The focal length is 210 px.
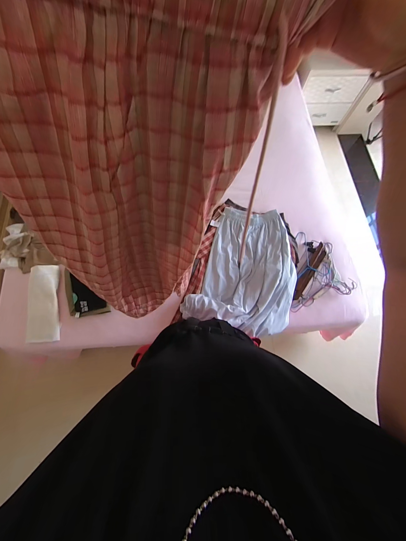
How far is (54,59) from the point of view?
167 mm

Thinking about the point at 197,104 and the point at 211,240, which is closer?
the point at 197,104

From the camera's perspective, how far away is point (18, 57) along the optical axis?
0.16 m

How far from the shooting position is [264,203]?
1215 millimetres

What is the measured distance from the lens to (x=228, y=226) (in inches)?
42.34

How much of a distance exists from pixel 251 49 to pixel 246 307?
834mm

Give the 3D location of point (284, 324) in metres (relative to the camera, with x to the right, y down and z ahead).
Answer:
(0.377, 0.249, 0.953)

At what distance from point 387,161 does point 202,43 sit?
0.722 feet

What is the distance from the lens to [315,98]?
1.64 m

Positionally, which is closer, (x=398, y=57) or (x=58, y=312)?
(x=398, y=57)

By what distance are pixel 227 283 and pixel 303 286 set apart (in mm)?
375

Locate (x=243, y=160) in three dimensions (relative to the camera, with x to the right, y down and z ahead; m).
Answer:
(0.045, -0.123, 0.232)

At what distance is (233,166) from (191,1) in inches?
4.81

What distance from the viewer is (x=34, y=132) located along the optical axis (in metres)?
0.21

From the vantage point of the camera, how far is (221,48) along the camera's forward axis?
158mm

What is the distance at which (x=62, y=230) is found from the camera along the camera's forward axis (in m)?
0.31

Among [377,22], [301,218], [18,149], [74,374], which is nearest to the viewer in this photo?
[377,22]

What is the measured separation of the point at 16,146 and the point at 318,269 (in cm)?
113.2

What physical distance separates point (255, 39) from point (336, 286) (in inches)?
43.45

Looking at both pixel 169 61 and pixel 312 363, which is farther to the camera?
pixel 312 363

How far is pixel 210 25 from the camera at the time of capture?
0.15m

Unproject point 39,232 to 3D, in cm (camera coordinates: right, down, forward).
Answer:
(-23.8, -5.6, 30.2)

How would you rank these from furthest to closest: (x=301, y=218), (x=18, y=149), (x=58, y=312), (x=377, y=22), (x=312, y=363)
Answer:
1. (x=312, y=363)
2. (x=301, y=218)
3. (x=58, y=312)
4. (x=18, y=149)
5. (x=377, y=22)
